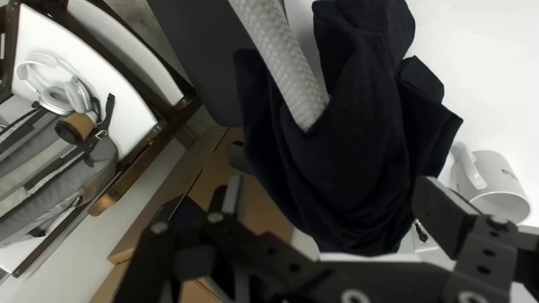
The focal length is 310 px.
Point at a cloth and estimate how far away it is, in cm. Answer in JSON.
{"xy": [335, 173], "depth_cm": 17.9}
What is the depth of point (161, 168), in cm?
146.6
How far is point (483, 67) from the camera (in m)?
0.433
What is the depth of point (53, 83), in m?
0.848
